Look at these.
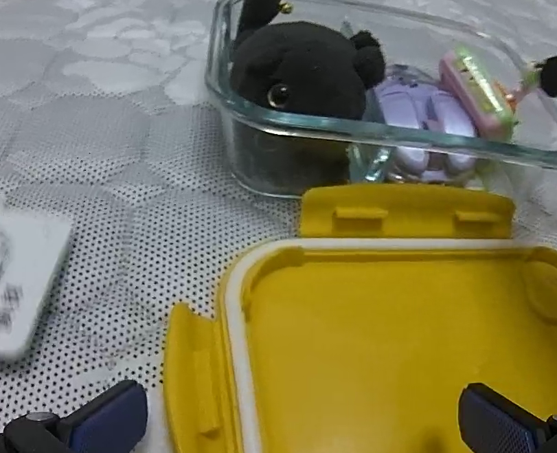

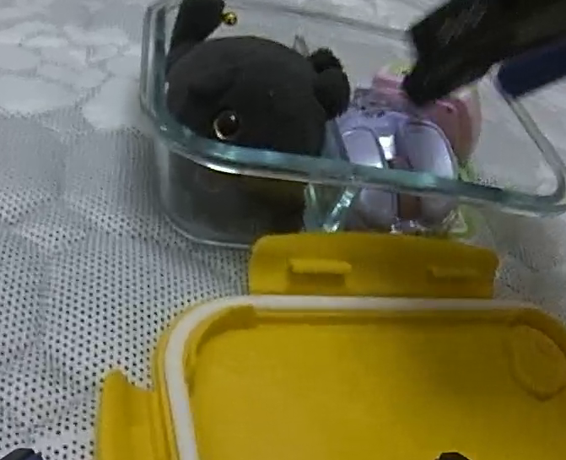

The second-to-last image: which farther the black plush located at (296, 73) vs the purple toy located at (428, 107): purple toy
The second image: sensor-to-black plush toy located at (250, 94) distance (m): 0.23
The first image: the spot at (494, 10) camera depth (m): 0.51
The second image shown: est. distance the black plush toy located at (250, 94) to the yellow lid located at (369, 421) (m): 0.12
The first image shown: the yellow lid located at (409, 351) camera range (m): 0.19
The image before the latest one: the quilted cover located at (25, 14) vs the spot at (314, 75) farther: quilted cover located at (25, 14)
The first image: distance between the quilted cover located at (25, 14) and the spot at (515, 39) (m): 0.45
